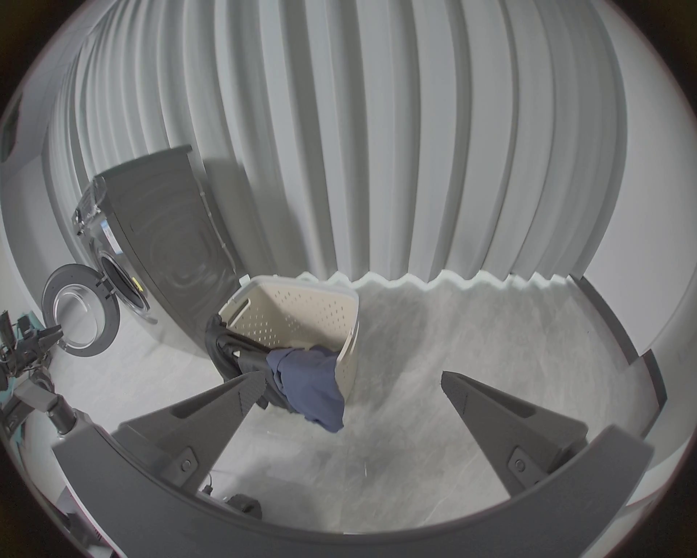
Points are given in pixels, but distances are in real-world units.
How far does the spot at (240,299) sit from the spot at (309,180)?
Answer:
21 inches.
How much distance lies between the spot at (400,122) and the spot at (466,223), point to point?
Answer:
22 inches.
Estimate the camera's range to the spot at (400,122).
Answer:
22 inches.
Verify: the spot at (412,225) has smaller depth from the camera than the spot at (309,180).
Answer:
No.
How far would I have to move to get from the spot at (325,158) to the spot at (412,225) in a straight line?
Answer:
20 inches.
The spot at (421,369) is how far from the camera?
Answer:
25 inches.
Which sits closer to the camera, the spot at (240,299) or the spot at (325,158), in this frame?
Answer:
The spot at (240,299).
